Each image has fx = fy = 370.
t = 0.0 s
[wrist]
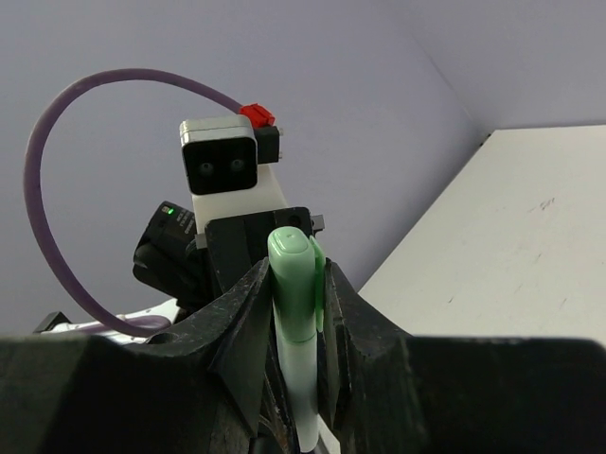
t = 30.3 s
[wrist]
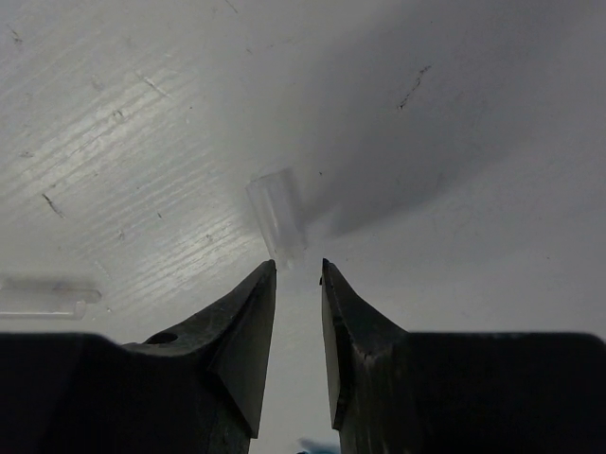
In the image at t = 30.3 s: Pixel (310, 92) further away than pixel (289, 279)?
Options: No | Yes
No
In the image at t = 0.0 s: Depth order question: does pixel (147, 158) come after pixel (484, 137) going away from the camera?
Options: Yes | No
No
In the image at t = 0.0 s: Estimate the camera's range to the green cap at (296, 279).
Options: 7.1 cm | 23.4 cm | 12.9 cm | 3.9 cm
12.9 cm
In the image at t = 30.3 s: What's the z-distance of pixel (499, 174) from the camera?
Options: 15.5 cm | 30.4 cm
15.5 cm
